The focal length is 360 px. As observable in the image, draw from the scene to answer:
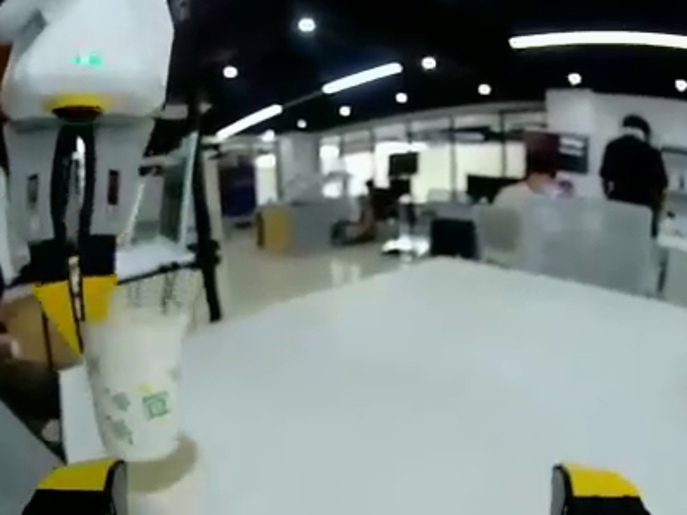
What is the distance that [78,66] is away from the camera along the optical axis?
3.48 inches

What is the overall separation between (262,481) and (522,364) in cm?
41.4

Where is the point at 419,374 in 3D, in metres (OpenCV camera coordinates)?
(0.110, 0.165, 0.495)

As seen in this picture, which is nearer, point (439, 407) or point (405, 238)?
point (439, 407)

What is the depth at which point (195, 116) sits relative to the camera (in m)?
0.771

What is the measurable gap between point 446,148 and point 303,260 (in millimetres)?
3055

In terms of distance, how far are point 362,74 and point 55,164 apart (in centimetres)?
489.7

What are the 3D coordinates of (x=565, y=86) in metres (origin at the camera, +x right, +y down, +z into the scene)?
(3.105, -2.527, 4.064)

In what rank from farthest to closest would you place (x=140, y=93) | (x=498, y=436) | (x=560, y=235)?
(x=560, y=235)
(x=498, y=436)
(x=140, y=93)

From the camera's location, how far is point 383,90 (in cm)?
575.4

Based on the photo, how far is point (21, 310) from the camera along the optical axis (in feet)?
4.183

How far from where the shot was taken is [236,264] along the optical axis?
5.291m

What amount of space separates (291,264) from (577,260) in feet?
14.484

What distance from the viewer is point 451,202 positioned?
5.095m

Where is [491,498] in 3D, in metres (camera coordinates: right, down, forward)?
(0.137, 0.211, 0.255)

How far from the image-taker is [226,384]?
1.597ft

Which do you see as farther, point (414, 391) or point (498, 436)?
point (414, 391)

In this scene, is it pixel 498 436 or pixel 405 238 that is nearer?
pixel 498 436

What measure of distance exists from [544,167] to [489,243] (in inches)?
39.40

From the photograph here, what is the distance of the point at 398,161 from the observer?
4.893m

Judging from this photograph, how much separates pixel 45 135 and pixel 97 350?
0.385 ft

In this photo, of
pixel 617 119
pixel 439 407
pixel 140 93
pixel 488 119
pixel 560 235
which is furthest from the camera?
pixel 488 119

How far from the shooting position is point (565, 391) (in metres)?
0.410
